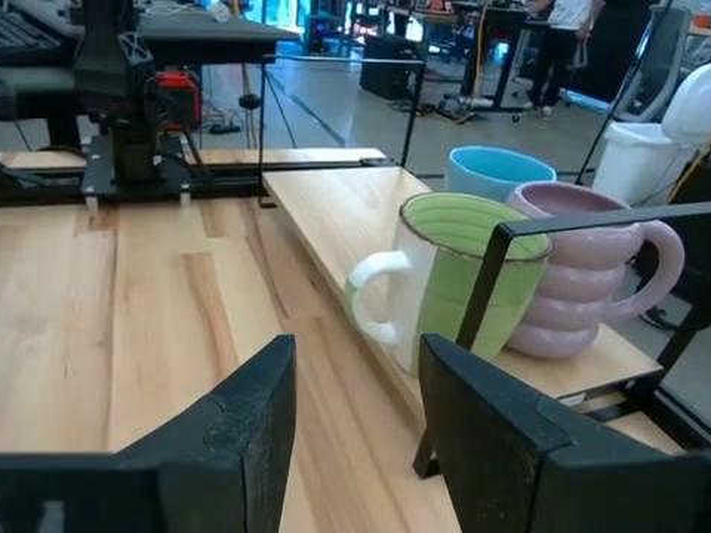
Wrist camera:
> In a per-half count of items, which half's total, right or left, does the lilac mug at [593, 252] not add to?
left
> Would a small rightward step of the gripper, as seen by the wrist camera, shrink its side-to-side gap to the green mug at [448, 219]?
yes
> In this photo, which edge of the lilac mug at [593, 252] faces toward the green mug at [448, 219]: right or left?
left
